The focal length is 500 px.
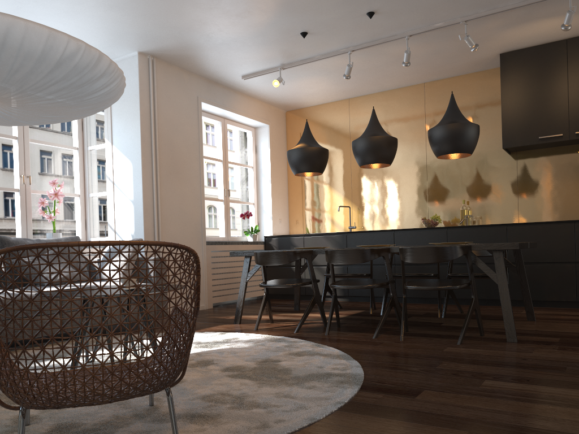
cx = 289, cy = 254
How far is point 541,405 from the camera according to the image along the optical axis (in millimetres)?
2063

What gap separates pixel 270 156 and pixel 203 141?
45816mm

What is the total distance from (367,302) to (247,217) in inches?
77.4

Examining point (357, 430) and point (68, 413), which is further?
point (68, 413)

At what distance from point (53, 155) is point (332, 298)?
52.5 m

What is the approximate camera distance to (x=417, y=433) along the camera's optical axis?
70.6 inches

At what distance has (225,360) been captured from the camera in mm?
3062

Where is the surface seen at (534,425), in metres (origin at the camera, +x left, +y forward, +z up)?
(-0.90, 1.84, -0.63)

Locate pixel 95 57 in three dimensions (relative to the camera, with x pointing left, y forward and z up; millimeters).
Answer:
(901, 2327, 916)

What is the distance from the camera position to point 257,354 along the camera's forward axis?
3.21 metres

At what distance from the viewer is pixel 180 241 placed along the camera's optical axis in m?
5.66

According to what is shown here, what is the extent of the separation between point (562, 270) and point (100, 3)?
4.98 meters

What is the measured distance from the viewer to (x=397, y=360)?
2970mm

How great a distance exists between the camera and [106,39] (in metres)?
4.88

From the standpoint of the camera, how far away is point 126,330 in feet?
9.23

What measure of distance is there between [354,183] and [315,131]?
102cm

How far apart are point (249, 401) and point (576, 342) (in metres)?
2.36

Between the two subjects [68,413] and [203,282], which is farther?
[203,282]

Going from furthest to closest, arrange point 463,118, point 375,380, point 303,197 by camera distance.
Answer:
point 303,197 → point 463,118 → point 375,380

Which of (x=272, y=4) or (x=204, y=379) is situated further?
(x=272, y=4)

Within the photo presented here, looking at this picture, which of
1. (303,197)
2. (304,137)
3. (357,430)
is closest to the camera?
(357,430)

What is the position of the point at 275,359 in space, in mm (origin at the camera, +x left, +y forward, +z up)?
(88, 3065, -641)

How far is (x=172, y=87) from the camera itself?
18.4 ft
